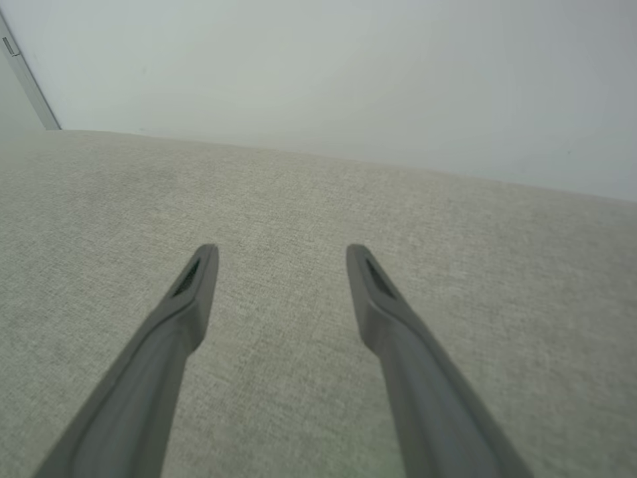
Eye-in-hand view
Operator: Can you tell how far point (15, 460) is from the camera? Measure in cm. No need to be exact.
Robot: The camera is 11 centimetres from point (15, 460).
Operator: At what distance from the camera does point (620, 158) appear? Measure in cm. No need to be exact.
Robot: Roughly 37 centimetres.
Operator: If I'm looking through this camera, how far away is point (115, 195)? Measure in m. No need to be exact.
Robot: Approximately 0.25 metres.
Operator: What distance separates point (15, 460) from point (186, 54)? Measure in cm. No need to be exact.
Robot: roughly 53 centimetres
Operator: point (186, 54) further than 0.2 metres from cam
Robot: Yes.
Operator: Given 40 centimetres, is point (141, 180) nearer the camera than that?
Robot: Yes.
